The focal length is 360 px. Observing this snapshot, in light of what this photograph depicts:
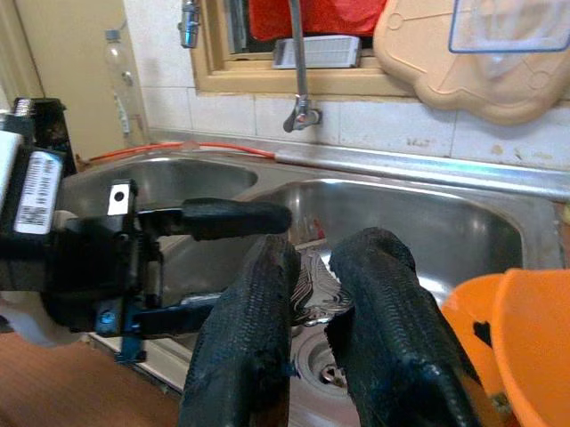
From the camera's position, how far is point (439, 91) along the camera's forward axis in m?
0.52

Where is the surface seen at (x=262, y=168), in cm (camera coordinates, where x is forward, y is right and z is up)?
(65.2, -4.3, 7.3)

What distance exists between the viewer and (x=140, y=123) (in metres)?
0.86

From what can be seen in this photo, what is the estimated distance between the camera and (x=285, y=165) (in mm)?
659

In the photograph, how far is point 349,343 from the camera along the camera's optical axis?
75mm

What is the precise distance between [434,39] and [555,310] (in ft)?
1.40

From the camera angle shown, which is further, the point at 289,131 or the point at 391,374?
the point at 289,131

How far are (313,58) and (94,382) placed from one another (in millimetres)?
598

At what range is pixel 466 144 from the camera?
0.54 meters

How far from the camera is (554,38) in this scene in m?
0.41

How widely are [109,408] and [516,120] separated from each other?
55.3cm

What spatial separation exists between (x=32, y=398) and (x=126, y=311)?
0.14m

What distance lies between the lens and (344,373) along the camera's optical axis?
0.258 ft

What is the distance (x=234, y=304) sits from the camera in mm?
67

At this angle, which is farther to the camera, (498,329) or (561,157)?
(561,157)

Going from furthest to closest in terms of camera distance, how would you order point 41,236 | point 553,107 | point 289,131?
point 289,131
point 553,107
point 41,236

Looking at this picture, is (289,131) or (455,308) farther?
(289,131)

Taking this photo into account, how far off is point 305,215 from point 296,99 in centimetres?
20.0

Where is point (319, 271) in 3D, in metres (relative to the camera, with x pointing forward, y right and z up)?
(0.095, 0.009, -0.017)

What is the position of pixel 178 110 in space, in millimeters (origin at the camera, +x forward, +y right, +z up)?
(859, -258, 236)

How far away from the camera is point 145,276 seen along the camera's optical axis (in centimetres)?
18.8

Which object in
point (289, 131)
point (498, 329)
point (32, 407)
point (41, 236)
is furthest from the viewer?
point (289, 131)

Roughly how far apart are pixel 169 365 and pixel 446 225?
1.307 ft
